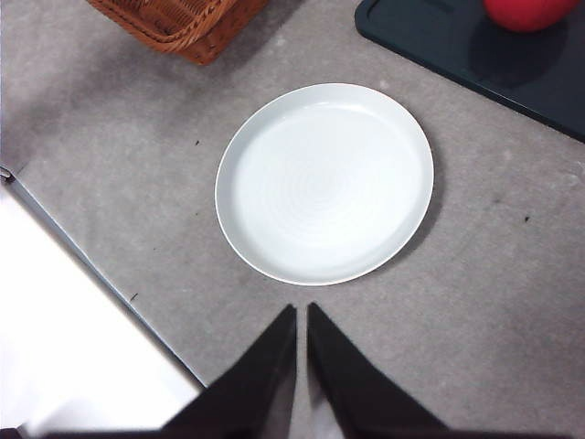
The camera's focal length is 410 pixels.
<question>Horizontal position check: is the white plate @ column 324, row 183 right or left of the wicker basket @ column 196, row 29 in the image?</question>
<answer>right</answer>
<question>In the displayed image, does the wicker basket @ column 196, row 29 lie down or up relative to the white plate @ column 324, row 183?</question>
<answer>up</answer>
<question>Based on the image, is the white plate @ column 324, row 183 more than 3 in across?</question>
<answer>yes</answer>
